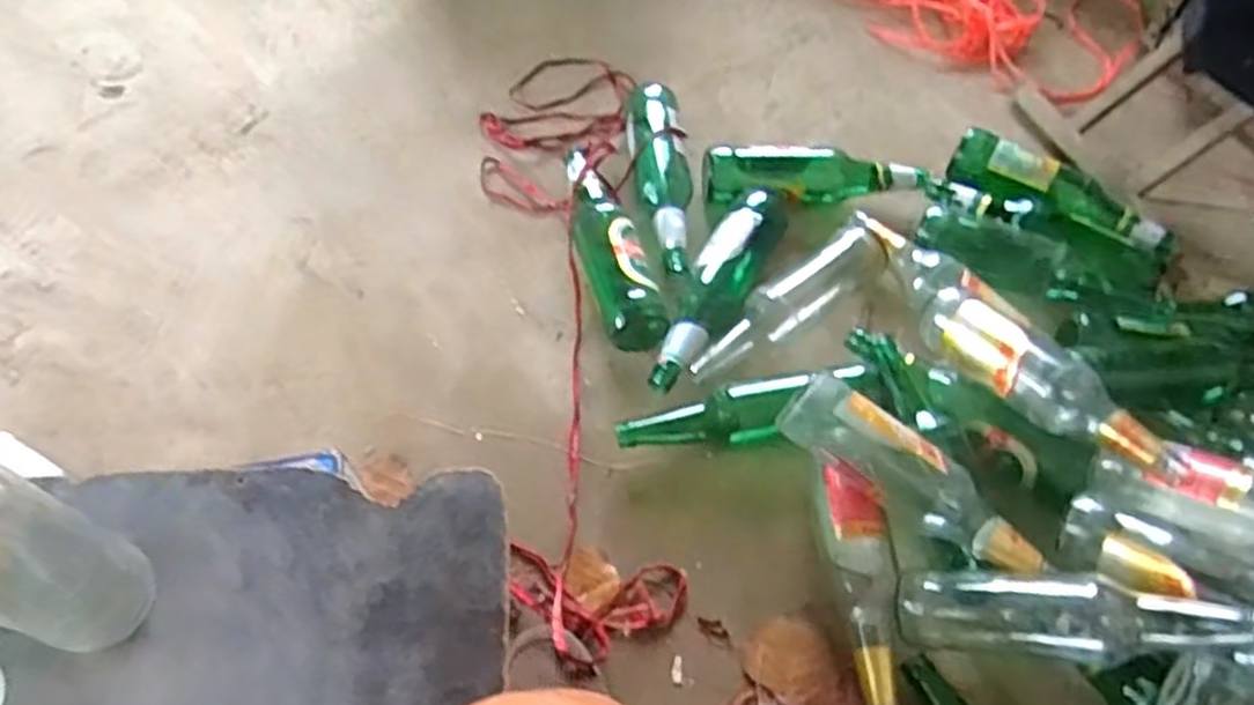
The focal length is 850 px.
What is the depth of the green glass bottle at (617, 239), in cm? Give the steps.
Endpoints: (573, 149), (652, 351)
Real size: about 24.3 cm
Size in the image = sqrt((652 - 573)^2 + (351 - 149)^2) = 217 px
Depth = focal length * real size / size in the image = 850 * 24.3 / 217 = 95.2 cm
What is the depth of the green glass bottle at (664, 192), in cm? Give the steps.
Endpoints: (646, 83), (677, 278)
Real size: about 23.4 cm
Size in the image = sqrt((677 - 646)^2 + (278 - 83)^2) = 197 px
Depth = focal length * real size / size in the image = 850 * 23.4 / 197 = 101.0 cm
